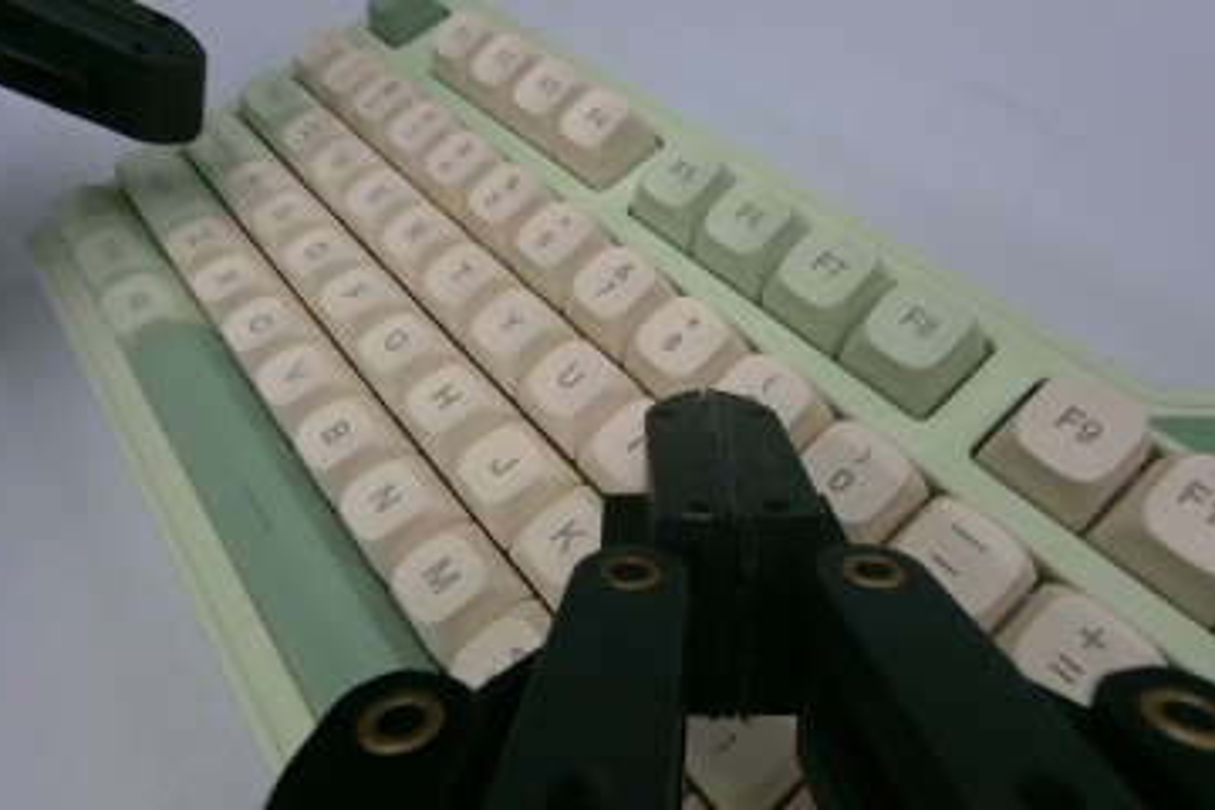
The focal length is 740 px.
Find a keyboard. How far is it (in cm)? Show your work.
Location: (396, 288)
Edges: (94, 380), (1157, 390)
Apparent size = sqrt((1157 - 94)^2 + (390 - 380)^2) = 1063 px
Real size: about 20.9 cm
Depth = focal length * real size / apparent size = 740 * 20.9 / 1063 = 14.5 cm
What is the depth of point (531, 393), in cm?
13.3
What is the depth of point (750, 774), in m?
0.08
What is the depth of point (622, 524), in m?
0.08
